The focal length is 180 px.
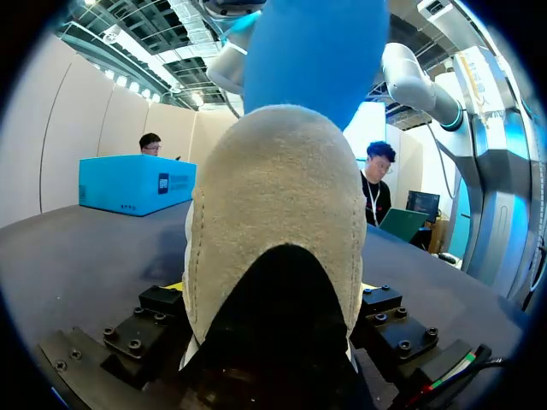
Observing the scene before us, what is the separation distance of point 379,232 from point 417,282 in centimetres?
29.0

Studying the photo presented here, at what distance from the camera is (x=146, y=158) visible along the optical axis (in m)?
0.32

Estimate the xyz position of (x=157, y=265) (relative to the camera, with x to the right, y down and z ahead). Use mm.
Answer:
(-130, 64, 169)

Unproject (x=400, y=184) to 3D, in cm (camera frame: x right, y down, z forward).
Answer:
(182.5, -34.2, 208.6)

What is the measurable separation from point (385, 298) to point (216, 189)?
9.7 centimetres

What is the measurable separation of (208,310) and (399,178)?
2752mm

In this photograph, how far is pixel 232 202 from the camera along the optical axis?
0.221ft

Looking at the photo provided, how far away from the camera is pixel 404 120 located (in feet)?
10.58

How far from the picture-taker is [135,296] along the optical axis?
0.11 meters

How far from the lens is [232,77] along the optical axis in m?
0.25

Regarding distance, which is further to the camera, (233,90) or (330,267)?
(233,90)

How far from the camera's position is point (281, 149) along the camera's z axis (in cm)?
6.9

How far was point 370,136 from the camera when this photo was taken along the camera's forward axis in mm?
1496

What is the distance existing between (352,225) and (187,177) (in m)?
0.63

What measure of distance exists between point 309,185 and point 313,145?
0.69 inches

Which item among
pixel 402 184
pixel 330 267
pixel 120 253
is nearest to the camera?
pixel 330 267

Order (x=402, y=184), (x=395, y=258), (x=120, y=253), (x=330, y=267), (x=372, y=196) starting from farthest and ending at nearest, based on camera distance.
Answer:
(x=402, y=184), (x=372, y=196), (x=395, y=258), (x=120, y=253), (x=330, y=267)

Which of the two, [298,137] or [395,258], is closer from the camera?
[298,137]

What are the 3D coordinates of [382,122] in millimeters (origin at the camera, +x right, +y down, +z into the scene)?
(1090, -853, 1393)

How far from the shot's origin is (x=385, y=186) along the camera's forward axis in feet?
3.97

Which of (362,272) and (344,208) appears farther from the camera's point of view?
(362,272)

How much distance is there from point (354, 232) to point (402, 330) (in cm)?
5.0

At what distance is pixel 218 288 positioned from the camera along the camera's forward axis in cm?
6.2
